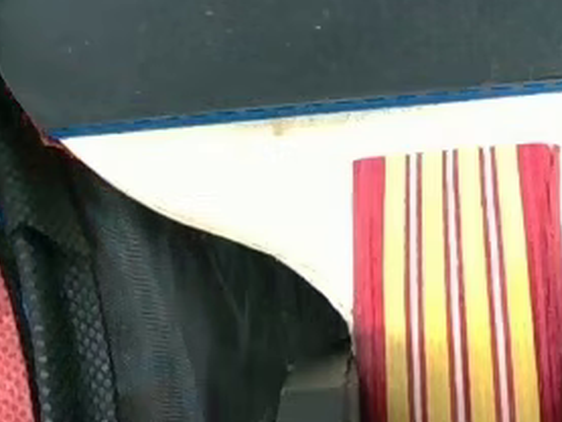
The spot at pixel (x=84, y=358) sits 114 mm from the camera.
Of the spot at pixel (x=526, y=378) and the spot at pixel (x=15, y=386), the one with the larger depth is the spot at pixel (x=15, y=386).
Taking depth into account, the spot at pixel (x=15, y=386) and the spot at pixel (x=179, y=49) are 49 mm apart.
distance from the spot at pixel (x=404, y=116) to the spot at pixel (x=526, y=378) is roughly 35 mm
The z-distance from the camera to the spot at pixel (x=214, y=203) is 101 mm.
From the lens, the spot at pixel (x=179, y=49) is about 105 mm away.
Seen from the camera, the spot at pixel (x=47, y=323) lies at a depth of 113 mm.
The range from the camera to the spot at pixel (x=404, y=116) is 97 mm.
